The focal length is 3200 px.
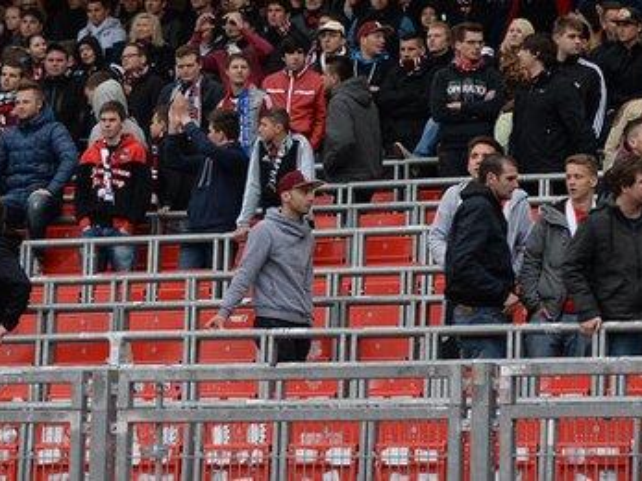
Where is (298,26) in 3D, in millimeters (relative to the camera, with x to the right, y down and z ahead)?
(-175, -1689, 25313)

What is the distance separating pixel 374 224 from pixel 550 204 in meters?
3.26

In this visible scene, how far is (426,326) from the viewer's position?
1872 centimetres

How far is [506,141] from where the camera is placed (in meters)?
21.4

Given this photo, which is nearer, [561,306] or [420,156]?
[561,306]

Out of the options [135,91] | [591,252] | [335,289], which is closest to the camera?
[591,252]

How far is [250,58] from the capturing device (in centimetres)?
2443

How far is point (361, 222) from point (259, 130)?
1.21 metres

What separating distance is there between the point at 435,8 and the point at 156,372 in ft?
35.0

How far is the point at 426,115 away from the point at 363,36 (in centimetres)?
97

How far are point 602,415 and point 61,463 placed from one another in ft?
8.89

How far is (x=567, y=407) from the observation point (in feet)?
44.7

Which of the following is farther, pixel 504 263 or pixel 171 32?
pixel 171 32

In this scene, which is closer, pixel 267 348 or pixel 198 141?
pixel 267 348

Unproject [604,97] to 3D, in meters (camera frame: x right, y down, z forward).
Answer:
(1.86, -0.94, 21.13)

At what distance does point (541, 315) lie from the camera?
17.8m

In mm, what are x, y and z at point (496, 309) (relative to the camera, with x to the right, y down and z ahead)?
(985, 389, 17974)

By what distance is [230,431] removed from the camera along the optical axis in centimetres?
1453

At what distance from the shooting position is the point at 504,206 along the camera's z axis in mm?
18569

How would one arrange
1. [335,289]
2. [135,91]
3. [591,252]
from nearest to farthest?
[591,252]
[335,289]
[135,91]

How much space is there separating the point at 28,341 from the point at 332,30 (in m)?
4.65

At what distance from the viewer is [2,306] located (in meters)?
19.2

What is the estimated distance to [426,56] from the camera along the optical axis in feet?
75.1
